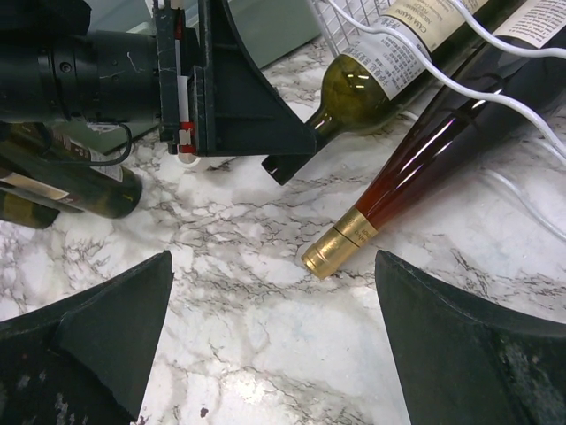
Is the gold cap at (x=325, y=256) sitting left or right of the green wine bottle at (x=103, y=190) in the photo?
right
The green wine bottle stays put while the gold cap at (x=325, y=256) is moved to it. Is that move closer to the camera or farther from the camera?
farther
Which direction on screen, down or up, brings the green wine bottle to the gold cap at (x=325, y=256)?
down
